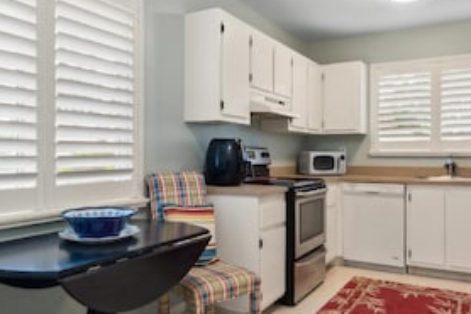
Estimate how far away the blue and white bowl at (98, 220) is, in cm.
177.8
